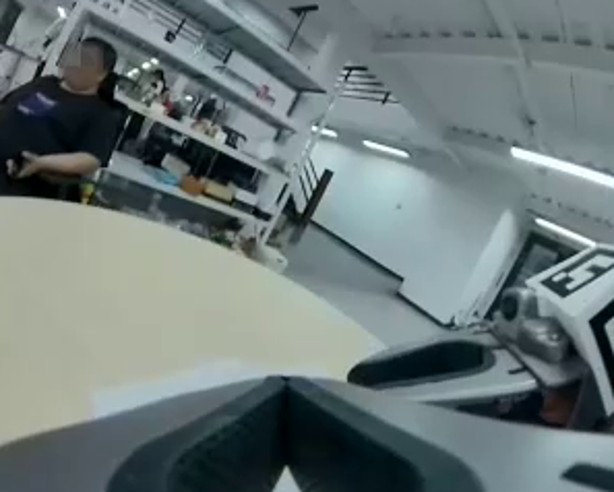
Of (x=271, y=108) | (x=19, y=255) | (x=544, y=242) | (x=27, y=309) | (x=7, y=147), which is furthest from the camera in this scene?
(x=544, y=242)

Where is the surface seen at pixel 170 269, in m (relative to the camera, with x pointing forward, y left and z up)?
(0.580, 0.268, -0.049)

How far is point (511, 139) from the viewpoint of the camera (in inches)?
138.35

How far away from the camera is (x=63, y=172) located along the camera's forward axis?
102.2 cm

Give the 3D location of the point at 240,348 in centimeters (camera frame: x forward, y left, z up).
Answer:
(45.4, 9.8, -15.5)

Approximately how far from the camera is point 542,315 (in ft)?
0.611

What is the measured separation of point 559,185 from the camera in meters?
3.839

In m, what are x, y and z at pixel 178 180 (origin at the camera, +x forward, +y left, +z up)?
(2.093, 0.919, 0.464)

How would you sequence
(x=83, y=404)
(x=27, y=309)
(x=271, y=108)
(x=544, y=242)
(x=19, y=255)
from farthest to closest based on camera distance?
(x=544, y=242), (x=271, y=108), (x=19, y=255), (x=27, y=309), (x=83, y=404)

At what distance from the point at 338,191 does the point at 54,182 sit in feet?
18.425

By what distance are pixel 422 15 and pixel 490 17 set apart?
24.20 inches

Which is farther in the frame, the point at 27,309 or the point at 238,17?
the point at 238,17

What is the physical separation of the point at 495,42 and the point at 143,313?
2.893m

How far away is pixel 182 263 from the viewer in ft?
2.102

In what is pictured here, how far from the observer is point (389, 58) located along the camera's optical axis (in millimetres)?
3104

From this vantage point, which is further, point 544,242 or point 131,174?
point 544,242

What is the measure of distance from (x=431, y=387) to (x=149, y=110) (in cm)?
205.4

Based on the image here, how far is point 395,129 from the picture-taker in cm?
507.3

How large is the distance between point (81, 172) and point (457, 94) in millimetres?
3748

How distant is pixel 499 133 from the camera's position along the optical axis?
3561 millimetres

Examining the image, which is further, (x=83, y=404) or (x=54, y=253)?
(x=54, y=253)

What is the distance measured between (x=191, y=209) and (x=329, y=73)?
186.0 cm

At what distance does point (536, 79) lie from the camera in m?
2.201
